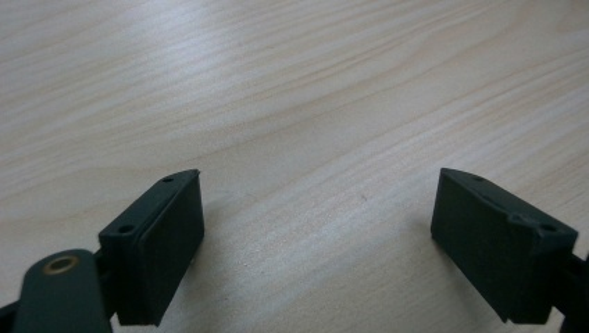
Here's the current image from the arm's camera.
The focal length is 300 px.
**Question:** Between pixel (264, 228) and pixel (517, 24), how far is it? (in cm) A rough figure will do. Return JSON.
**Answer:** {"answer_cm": 17}

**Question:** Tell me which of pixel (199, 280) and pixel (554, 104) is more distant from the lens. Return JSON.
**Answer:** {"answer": "pixel (554, 104)"}

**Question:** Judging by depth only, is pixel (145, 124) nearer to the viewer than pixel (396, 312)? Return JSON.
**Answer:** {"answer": false}

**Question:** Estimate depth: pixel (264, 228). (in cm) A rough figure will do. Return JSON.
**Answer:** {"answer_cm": 10}

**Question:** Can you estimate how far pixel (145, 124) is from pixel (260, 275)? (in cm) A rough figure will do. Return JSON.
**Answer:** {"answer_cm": 8}

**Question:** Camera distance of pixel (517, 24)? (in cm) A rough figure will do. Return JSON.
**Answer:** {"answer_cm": 15}

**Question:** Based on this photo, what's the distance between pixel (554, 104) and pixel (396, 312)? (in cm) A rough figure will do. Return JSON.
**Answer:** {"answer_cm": 11}

